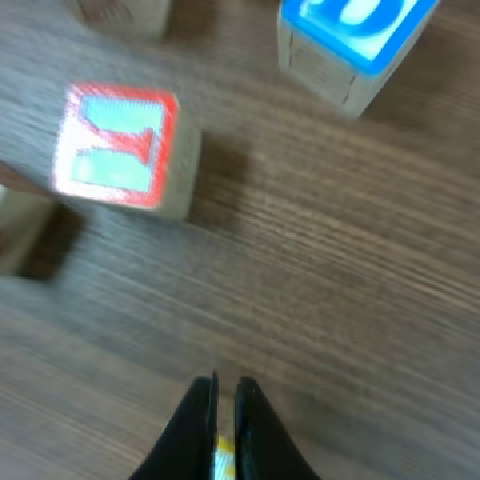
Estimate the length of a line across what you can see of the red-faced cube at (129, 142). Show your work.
Actual size ≈ 3.0 cm
Endpoints: (117, 205), (141, 88)
Apparent size = √((141 − 117)² + (205 − 88)²) = 119 px
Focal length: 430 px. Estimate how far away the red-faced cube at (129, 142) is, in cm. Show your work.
Distance = focal length × actual size ÷ apparent size = 430 × 3.0 ÷ 119 = 10.8 cm
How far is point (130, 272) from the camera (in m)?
0.139
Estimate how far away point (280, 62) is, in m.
0.130
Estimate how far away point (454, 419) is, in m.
0.123
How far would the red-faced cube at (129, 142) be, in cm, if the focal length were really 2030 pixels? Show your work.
Distance = focal length × actual size ÷ apparent size = 2030 × 3.0 ÷ 119 = 51.2 cm
